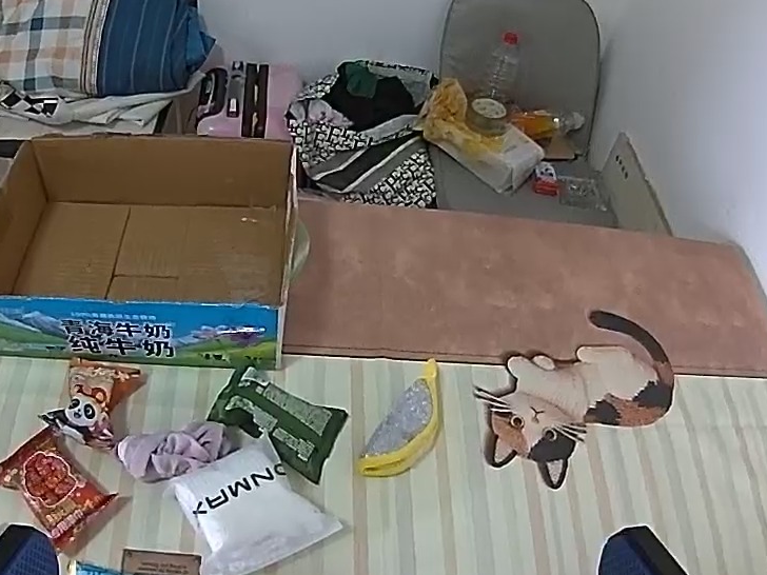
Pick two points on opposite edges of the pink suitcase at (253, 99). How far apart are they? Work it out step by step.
Actual size ~ 19.8 cm
Endpoints: (199, 97), (291, 102)
Size in the image = sqrt((291 - 199)**2 + (102 - 97)**2) = 92 px
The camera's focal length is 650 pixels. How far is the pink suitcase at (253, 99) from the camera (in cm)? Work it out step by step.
Depth = focal length * actual size / size in the image = 650 * 19.8 / 92 = 139.9 cm
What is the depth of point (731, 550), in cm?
61.8
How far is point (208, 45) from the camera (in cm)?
133.0
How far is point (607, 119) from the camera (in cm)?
137.7
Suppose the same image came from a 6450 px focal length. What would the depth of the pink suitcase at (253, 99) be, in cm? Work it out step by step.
Depth = focal length * actual size / size in the image = 6450 * 19.8 / 92 = 1388.2 cm
